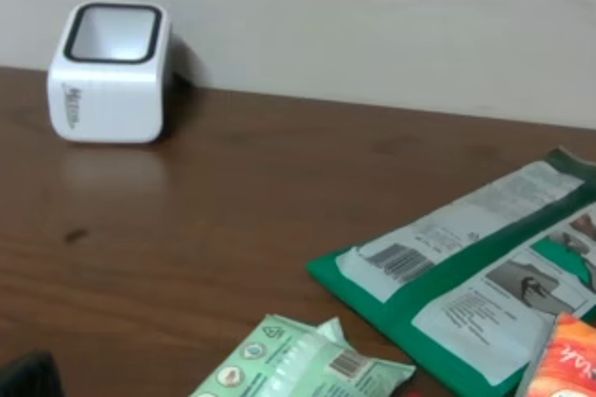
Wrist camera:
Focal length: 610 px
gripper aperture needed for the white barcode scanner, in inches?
3.6 inches
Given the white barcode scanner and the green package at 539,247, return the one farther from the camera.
The white barcode scanner
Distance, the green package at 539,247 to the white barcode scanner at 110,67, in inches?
14.0 inches
